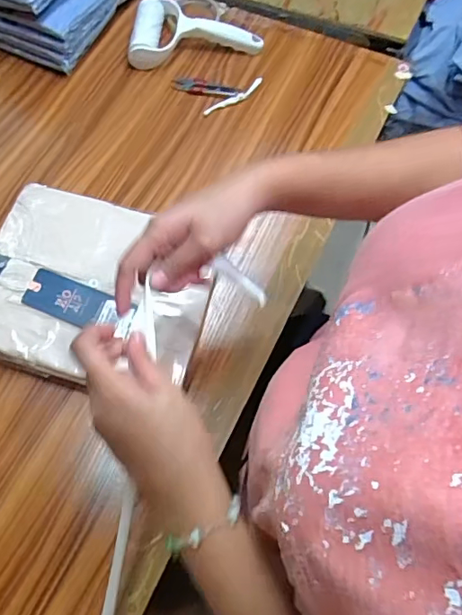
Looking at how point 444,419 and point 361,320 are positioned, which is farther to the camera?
point 361,320

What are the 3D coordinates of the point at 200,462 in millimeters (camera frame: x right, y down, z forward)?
(-24, 98, 326)

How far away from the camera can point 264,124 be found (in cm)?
70.3

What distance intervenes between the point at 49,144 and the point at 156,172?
6.23 inches

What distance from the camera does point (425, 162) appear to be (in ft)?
1.37

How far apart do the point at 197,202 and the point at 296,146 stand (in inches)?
15.03

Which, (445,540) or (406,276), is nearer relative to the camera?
(445,540)

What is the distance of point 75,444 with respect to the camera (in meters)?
0.49

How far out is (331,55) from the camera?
2.535 feet

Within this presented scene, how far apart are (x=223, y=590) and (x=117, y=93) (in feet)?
2.09

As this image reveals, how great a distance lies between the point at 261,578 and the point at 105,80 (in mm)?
663

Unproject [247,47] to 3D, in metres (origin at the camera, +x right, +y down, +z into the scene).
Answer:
(0.016, -0.391, 0.745)

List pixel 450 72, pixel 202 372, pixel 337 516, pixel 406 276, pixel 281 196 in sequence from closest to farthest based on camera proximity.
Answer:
pixel 337 516
pixel 406 276
pixel 281 196
pixel 202 372
pixel 450 72

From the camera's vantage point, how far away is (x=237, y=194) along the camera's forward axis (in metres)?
0.38

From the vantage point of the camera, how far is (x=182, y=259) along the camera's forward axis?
37.1 cm

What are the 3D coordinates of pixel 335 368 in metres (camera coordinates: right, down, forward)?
(0.050, 0.031, 0.282)

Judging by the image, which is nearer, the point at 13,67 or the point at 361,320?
the point at 361,320

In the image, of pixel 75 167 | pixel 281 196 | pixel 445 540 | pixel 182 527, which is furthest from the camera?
pixel 75 167

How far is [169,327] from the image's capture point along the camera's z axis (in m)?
0.51

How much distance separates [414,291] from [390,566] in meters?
0.13

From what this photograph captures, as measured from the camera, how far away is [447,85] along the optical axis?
38.72 inches

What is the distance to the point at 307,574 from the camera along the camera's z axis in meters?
0.24

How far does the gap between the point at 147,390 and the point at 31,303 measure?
24.3cm
